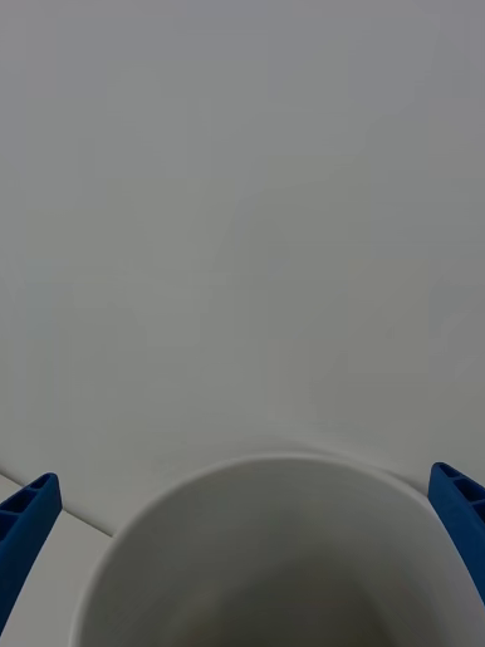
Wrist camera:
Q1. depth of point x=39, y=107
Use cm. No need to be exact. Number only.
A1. 35

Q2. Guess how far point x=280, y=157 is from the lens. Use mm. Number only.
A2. 267

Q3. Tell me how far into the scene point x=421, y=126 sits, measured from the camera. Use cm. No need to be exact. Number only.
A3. 23

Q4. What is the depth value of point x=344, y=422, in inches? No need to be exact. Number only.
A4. 12

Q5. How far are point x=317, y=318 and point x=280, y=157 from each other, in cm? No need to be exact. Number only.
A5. 9

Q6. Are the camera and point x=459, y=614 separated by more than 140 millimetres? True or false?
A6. true

